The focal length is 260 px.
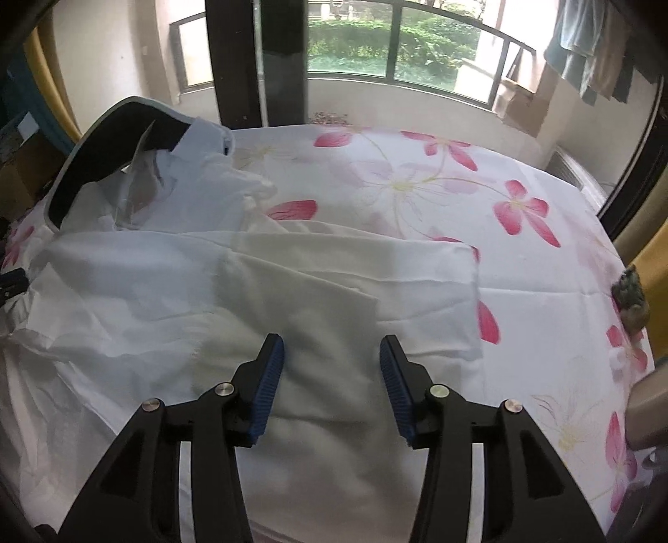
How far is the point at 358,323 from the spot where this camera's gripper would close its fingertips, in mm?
18

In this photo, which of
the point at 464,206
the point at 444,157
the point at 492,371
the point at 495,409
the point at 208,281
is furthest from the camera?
the point at 444,157

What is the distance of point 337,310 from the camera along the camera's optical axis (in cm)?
13.2

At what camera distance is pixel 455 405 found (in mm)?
69

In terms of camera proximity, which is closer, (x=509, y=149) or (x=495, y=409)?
(x=495, y=409)

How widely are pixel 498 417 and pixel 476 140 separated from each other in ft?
5.995

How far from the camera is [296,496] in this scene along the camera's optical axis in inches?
3.37

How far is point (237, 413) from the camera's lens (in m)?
0.073

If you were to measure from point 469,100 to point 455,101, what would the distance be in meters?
0.153

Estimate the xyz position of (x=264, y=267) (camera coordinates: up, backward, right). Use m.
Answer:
(0.006, -0.144, -0.038)

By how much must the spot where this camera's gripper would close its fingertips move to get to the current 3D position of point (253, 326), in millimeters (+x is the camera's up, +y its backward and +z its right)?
(11, -1, -43)

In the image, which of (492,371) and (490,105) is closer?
(492,371)

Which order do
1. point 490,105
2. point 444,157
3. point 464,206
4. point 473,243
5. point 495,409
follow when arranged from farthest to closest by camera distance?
point 490,105 > point 444,157 > point 464,206 > point 473,243 > point 495,409

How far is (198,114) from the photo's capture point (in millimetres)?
1353

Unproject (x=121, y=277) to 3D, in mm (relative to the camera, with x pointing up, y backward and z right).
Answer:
(1, -143, -155)

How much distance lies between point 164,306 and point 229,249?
0.056 meters

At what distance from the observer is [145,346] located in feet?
0.397

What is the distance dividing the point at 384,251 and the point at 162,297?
0.146 meters

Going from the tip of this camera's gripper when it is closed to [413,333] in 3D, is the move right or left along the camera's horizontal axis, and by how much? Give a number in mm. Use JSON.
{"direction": "right", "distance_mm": 42}

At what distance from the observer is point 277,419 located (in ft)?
0.349

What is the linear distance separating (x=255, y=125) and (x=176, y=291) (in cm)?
30.7

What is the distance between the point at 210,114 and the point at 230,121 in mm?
1539

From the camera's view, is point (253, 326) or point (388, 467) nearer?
point (388, 467)

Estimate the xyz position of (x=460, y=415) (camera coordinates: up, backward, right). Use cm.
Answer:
(-4.2, -6.5, 4.0)

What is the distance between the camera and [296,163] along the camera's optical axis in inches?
9.32

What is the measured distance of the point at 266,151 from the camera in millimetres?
253

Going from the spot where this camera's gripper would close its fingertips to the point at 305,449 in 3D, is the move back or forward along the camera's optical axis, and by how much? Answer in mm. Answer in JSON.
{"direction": "back", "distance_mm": 30}
